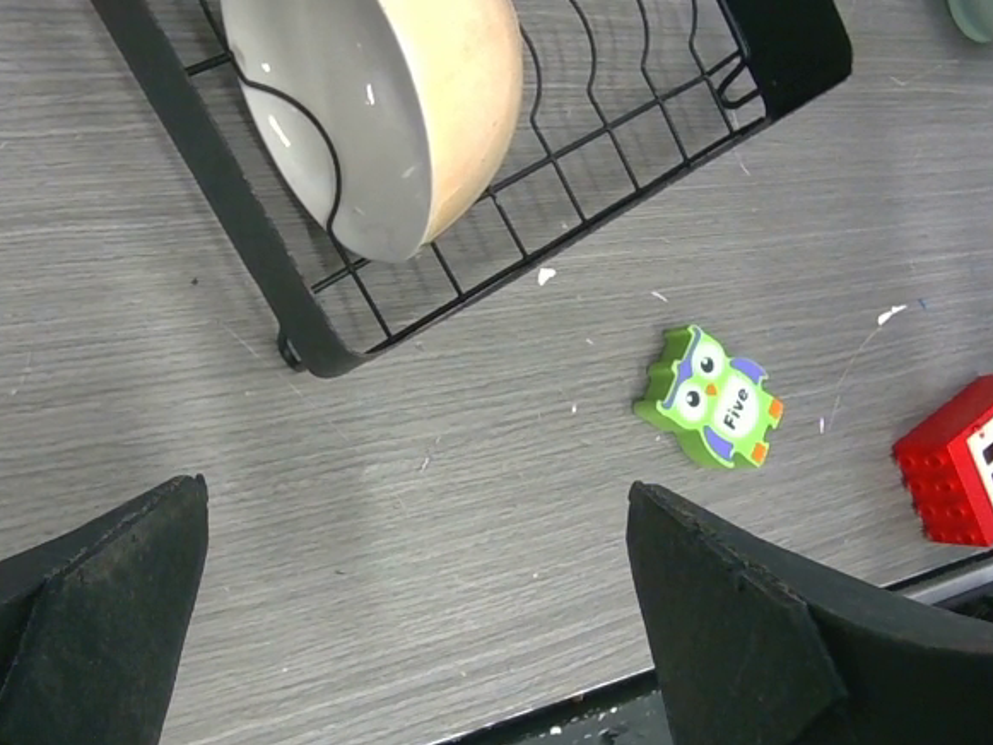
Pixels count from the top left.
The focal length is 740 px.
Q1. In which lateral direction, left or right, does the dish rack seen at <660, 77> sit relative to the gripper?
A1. Right

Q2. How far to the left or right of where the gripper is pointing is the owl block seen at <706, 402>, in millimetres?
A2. Right by 135 millimetres

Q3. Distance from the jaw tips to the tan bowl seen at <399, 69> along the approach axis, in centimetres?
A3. 11.1 centimetres

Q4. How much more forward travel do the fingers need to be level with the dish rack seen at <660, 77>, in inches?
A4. 10.9 inches

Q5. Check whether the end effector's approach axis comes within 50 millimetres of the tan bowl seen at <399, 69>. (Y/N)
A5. Y

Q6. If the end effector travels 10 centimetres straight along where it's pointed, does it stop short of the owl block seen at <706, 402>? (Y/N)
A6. Y

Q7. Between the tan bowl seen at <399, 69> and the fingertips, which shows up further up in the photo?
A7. The tan bowl seen at <399, 69>

